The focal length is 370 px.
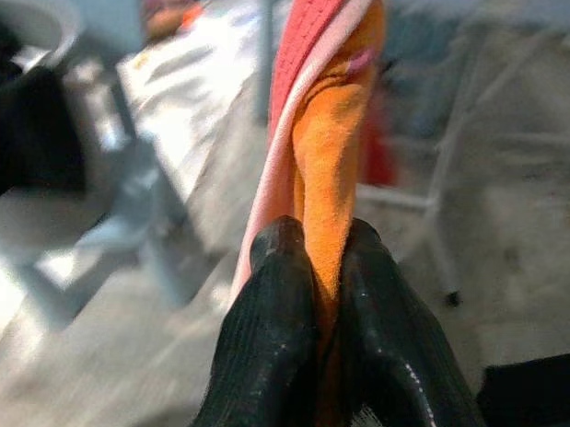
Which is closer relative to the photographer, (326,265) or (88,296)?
(326,265)

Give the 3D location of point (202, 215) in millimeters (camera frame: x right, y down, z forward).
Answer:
(-230, 6, 1032)

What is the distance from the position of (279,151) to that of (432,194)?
87.0 centimetres

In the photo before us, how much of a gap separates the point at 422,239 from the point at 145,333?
72.8cm

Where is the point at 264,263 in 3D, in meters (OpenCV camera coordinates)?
(-0.004, 0.009, 0.071)

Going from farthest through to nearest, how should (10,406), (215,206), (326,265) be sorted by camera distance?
(215,206) → (10,406) → (326,265)

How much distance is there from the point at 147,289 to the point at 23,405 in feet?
1.036

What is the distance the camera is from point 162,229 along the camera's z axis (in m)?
0.741

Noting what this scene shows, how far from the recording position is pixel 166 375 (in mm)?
791

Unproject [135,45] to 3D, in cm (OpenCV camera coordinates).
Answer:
(-27.6, -31.1, 68.2)

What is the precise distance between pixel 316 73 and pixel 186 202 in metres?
1.013

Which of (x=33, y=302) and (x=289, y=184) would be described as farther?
(x=33, y=302)

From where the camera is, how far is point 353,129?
0.080 meters

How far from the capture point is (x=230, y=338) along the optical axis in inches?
2.40

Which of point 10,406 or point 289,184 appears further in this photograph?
point 10,406

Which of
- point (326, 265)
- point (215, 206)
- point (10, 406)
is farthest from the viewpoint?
point (215, 206)

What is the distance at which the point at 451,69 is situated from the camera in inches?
33.48

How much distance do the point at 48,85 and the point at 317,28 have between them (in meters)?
0.458

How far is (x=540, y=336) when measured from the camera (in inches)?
33.69

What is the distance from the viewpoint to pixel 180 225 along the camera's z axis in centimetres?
101.0

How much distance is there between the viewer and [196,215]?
1032 mm

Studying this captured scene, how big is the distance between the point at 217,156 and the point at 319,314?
3.764ft

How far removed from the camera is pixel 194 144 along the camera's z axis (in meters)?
1.204
